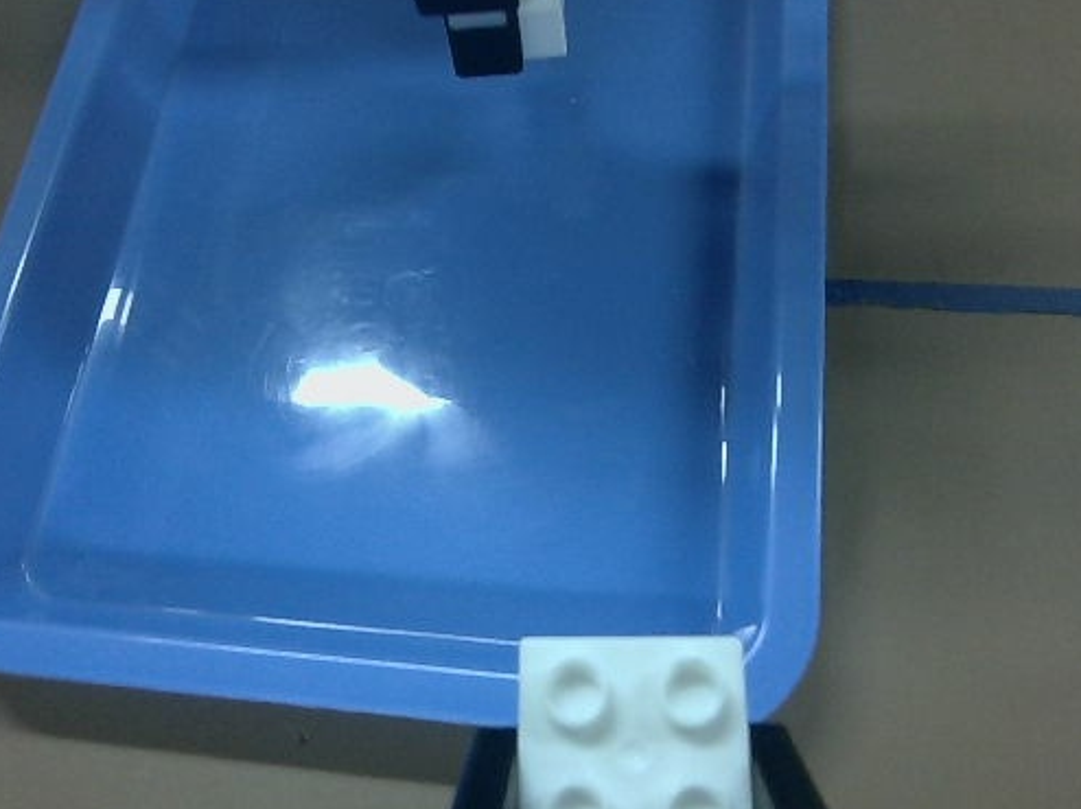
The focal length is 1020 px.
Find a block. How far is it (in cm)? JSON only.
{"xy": [631, 720], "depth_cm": 14.7}
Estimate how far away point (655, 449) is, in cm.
31.0
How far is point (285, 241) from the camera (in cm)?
35.4
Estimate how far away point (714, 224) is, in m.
0.337
